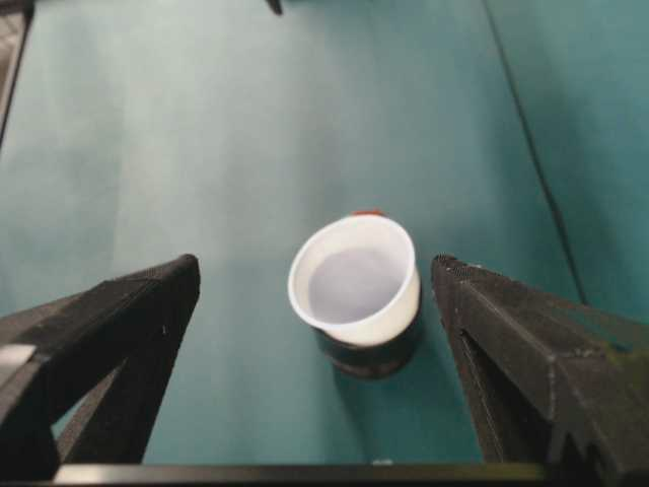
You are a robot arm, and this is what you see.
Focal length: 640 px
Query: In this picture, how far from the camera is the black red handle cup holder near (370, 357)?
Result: About 39.2 centimeters from the camera.
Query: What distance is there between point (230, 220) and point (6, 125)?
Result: My estimate is 26.6 centimeters.
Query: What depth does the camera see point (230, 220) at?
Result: Somewhere near 50.9 centimeters.
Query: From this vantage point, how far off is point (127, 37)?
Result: The depth is 64.3 centimeters.
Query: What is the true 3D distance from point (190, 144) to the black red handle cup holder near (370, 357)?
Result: Somewhere around 27.7 centimeters.
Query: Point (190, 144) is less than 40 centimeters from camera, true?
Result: no
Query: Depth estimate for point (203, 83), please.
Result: The depth is 59.3 centimeters.
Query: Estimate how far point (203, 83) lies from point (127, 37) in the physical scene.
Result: About 12.0 centimeters apart.
